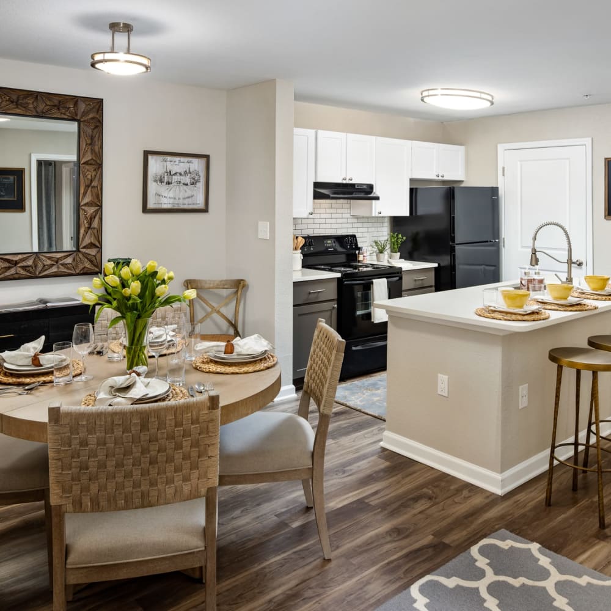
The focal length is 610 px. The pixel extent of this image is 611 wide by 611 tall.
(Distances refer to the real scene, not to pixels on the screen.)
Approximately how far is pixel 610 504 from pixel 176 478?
223 centimetres

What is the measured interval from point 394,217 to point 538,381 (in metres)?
3.33

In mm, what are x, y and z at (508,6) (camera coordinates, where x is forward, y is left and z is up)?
(2824, -942, 1391)

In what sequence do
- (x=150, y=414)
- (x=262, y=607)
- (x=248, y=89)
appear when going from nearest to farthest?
1. (x=150, y=414)
2. (x=262, y=607)
3. (x=248, y=89)

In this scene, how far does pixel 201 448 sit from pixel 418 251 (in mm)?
4651

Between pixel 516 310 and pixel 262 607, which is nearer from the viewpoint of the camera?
pixel 262 607

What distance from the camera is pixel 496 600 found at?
221 cm

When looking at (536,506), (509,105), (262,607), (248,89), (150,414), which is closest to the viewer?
(150,414)

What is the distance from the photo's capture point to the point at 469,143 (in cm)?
640

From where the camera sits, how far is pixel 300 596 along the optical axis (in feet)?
7.33

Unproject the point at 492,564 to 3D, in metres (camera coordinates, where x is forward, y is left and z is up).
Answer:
(2.43, -0.75, -1.04)

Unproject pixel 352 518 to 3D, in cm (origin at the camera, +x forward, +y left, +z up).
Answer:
(282, -22, -99)

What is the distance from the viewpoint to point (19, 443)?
2.34m

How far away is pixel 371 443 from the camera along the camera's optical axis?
3703mm

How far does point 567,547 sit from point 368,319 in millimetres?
2868

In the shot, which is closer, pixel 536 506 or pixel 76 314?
pixel 536 506

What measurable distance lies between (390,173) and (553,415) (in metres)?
3.07

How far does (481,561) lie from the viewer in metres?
2.45

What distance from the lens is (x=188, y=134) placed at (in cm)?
462

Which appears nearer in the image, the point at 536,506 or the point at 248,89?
the point at 536,506

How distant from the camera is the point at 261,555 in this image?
251cm

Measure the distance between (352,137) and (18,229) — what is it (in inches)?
112

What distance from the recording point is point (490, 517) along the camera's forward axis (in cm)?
282
